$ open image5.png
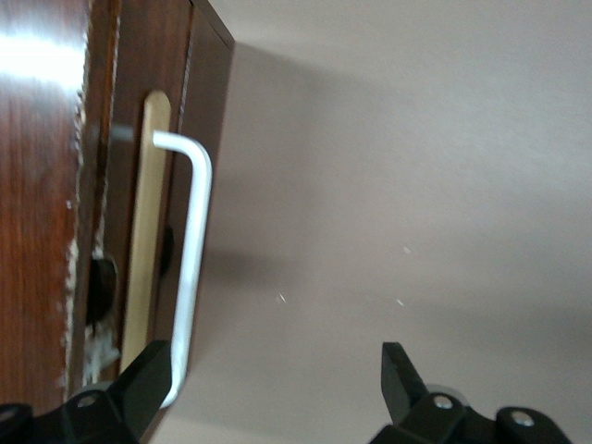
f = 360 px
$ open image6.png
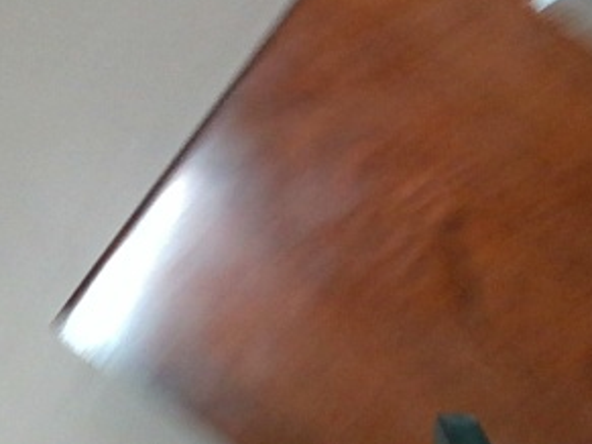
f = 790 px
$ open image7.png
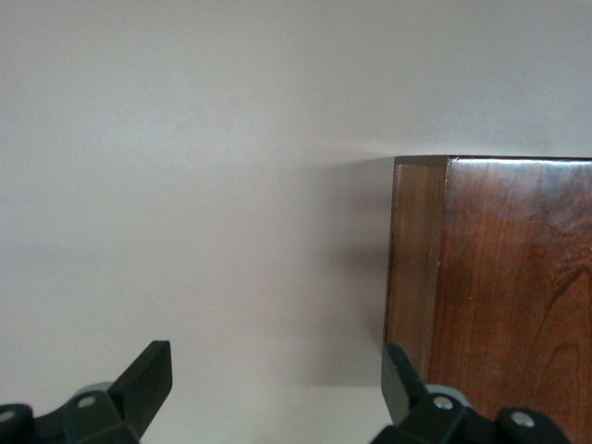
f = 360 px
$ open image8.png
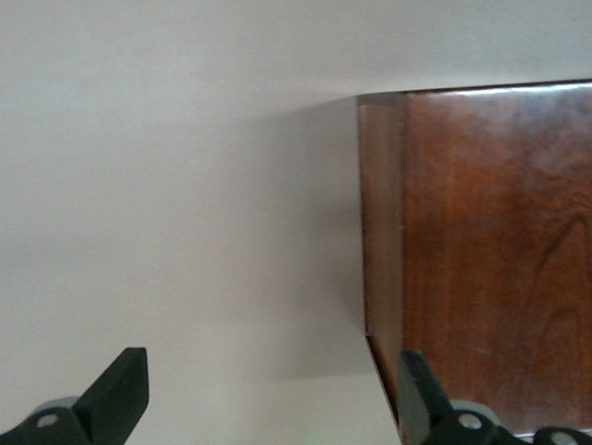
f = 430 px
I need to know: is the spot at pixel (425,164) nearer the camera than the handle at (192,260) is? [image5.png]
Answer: no
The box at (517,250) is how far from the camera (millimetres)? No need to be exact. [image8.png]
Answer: 378 mm
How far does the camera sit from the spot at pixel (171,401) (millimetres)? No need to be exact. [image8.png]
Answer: 662 mm
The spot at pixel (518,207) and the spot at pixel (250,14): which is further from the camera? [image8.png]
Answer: the spot at pixel (250,14)
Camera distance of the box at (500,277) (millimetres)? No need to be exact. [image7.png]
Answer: 388 mm
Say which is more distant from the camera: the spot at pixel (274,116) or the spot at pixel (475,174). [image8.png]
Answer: the spot at pixel (274,116)
